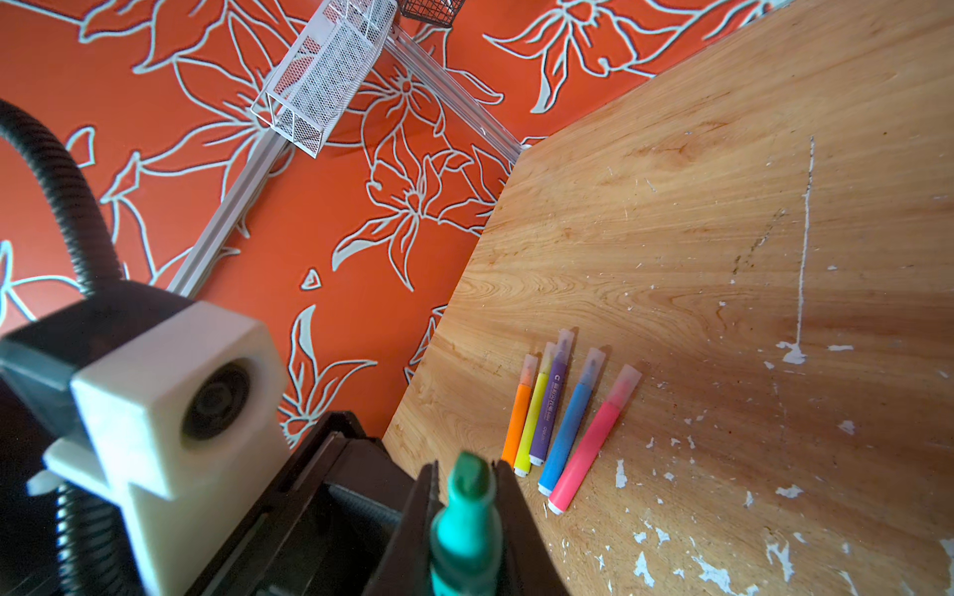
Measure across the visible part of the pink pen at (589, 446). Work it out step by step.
Real size ≈ 13.2 cm
Edges: (553, 511), (633, 368)
Apparent size = √((633 - 553)² + (511 - 368)²) = 164 px
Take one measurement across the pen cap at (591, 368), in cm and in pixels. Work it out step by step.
Real size ≈ 3.4 cm
Edges: (586, 385), (598, 349)
Apparent size = √((598 - 586)² + (385 - 349)²) = 38 px
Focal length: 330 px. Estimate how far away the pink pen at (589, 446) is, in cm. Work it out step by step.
Distance from the camera = focal length × real size / apparent size = 330 × 13.2 / 164 = 26.6 cm
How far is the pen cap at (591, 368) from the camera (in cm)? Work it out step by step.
Distance from the camera = focal length × real size / apparent size = 330 × 3.4 / 38 = 29.5 cm
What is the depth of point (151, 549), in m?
0.085
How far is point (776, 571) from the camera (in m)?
0.176
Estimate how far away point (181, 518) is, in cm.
9.0
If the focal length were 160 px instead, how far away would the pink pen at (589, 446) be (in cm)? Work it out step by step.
Distance from the camera = focal length × real size / apparent size = 160 × 13.2 / 164 = 12.9 cm
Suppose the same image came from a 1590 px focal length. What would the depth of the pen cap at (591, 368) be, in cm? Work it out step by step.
Distance from the camera = focal length × real size / apparent size = 1590 × 3.4 / 38 = 142.3 cm
